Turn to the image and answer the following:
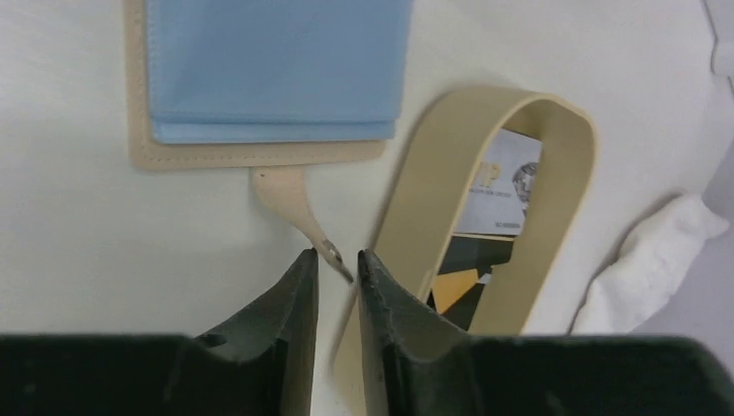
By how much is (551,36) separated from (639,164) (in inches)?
7.55

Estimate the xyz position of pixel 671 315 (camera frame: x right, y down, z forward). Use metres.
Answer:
(0.367, 0.130, 0.546)

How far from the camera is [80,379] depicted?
0.101 feet

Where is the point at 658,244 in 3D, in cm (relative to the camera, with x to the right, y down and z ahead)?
(27.0, 3.4, 41.8)

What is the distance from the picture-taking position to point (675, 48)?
1.107 feet

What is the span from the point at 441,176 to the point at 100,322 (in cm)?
14.0

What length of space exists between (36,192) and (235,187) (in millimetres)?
62

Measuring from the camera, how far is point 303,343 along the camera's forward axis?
0.274 feet

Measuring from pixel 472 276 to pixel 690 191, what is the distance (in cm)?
36.8

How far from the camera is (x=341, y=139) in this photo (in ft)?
0.578

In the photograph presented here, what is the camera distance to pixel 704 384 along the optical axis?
1.31 inches

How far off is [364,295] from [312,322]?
1.4 centimetres

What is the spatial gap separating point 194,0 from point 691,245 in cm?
51.5

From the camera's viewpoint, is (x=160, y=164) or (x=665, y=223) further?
(x=665, y=223)

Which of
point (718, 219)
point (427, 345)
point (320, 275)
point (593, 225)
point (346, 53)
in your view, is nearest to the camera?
point (427, 345)

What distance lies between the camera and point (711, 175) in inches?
19.89

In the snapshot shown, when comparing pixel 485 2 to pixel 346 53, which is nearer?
pixel 346 53

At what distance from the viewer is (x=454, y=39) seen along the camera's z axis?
0.201 meters

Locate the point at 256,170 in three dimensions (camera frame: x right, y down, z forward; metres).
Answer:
(-0.042, -0.014, 0.163)

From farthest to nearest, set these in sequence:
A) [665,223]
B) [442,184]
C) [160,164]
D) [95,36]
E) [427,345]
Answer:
[665,223]
[442,184]
[160,164]
[95,36]
[427,345]

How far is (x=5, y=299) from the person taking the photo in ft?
0.419

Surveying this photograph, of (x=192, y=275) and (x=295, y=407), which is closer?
(x=295, y=407)

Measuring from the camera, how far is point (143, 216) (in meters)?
0.145
